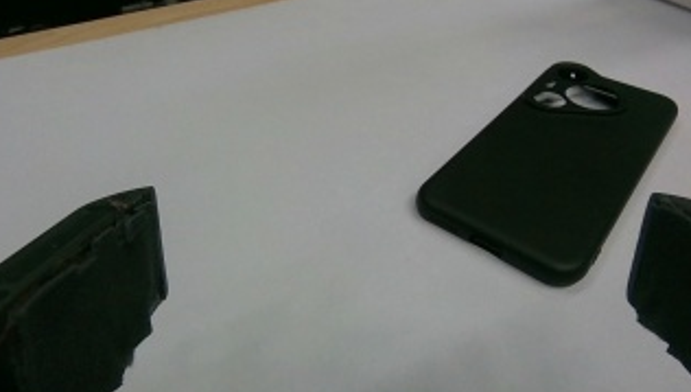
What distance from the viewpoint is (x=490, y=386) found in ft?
0.51

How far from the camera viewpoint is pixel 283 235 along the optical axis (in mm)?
206

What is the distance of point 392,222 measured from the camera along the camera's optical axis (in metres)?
0.21

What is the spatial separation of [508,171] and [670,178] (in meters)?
0.09

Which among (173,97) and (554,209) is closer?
(554,209)

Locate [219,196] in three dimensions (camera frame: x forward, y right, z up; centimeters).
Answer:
(22.5, -6.0, 0.0)

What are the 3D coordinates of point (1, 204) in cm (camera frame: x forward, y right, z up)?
(22.1, -16.1, -0.4)

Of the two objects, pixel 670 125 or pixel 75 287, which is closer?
pixel 75 287

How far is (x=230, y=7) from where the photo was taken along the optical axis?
449 millimetres

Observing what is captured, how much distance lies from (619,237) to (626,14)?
26.1 cm

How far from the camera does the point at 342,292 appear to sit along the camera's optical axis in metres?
0.18

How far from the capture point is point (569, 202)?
20.6 centimetres

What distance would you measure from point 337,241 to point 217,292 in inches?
2.10

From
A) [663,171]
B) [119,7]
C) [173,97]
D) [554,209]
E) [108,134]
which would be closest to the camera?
[554,209]

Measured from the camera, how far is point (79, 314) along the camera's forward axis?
67 millimetres

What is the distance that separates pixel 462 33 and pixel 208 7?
0.25 m

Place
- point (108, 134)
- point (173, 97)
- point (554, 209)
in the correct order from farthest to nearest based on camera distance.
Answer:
point (173, 97), point (108, 134), point (554, 209)

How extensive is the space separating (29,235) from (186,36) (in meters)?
0.20

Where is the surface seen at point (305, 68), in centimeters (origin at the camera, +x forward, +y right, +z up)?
(31.6, -2.7, 8.5)

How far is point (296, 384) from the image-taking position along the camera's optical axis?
15.7 centimetres

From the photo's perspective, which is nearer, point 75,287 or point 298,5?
point 75,287

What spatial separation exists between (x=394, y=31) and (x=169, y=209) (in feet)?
0.73

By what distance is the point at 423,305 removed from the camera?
180 millimetres
